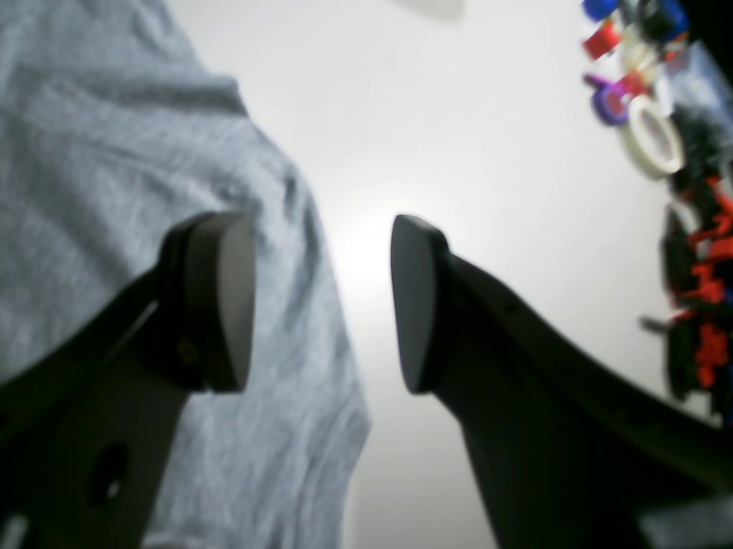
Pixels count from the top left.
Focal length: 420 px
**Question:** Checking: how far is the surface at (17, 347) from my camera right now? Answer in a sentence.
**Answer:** It's about 17.2 centimeters away.

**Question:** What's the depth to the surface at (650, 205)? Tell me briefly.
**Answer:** About 59.3 centimeters.

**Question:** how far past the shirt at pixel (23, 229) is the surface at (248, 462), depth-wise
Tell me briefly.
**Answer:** 3.5 centimeters farther.

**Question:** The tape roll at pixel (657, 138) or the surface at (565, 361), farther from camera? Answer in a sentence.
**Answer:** The tape roll at pixel (657, 138) sits farther back.

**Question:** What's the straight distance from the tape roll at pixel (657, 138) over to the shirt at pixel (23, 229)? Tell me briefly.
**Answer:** About 73.6 centimeters, straight-line.

